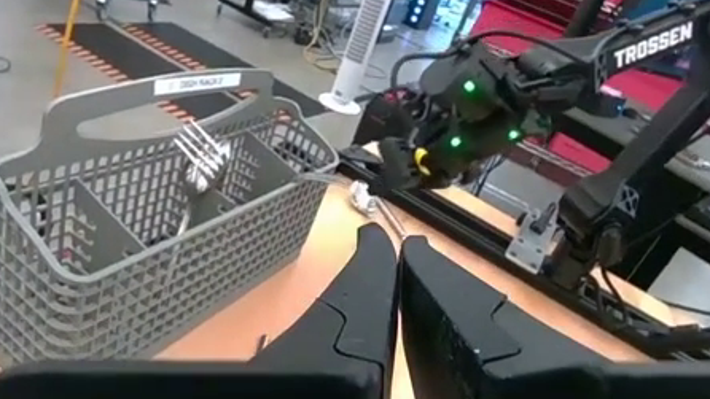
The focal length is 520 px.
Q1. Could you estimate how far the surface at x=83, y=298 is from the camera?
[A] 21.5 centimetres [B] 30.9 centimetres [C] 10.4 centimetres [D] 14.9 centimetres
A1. [B]

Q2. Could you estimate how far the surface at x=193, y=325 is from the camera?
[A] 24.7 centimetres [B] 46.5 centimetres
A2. [B]

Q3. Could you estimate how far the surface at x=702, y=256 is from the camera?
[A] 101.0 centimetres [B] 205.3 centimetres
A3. [A]

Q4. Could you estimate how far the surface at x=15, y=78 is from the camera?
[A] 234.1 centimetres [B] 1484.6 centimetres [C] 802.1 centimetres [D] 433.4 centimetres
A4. [A]

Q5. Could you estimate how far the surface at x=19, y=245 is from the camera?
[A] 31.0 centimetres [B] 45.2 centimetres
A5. [A]

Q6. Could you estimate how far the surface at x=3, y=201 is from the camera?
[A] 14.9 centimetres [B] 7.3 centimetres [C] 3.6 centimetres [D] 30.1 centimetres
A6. [D]

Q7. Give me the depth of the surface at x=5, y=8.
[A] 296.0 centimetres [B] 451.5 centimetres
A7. [A]

